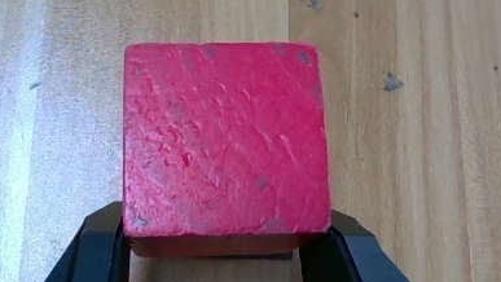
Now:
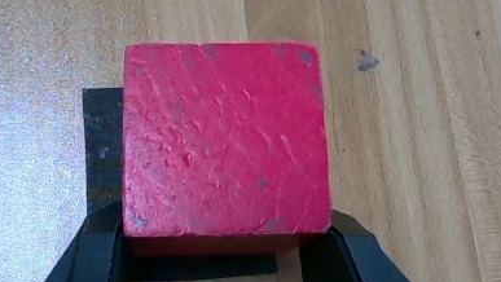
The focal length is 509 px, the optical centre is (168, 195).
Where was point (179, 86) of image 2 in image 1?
moved
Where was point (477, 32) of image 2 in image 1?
[495, 68]
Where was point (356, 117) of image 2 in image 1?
[377, 131]
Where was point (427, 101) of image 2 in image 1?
[443, 124]
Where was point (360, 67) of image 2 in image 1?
[385, 88]
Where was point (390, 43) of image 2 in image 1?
[415, 69]
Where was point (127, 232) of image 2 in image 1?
on the gripper
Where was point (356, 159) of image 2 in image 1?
[373, 169]
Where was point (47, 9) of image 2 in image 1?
[114, 8]
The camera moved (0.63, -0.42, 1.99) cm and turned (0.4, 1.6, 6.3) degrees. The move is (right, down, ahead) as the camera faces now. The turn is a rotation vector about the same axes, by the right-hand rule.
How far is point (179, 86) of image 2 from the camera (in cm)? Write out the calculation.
Same point in image 1: it moved, so can't triangulate
Estimated depth ≈ 10.1 cm
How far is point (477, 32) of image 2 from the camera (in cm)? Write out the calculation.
Same point in image 1: (495, 68)
Lens distortion: too large to triangulate
Estimated depth ≈ 15.6 cm
